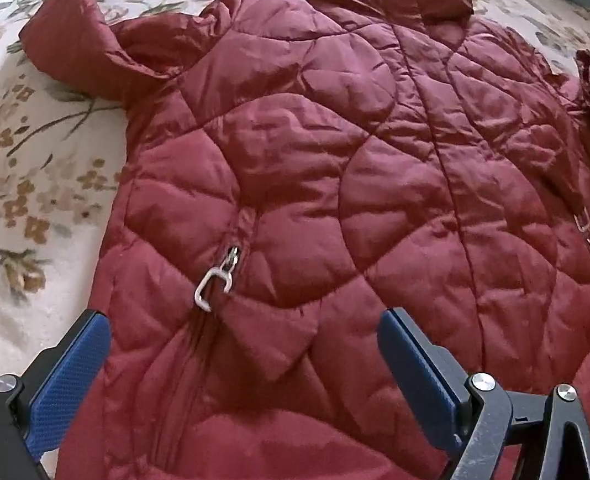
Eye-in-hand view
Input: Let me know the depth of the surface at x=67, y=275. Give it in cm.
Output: 23.5cm.
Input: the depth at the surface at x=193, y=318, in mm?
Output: 199mm.
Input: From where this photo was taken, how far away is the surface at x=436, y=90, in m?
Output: 0.295m.
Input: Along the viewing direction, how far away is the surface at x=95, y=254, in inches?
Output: 9.6in.
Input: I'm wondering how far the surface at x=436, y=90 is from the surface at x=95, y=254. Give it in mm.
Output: 346mm.
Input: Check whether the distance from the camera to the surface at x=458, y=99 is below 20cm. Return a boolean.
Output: False
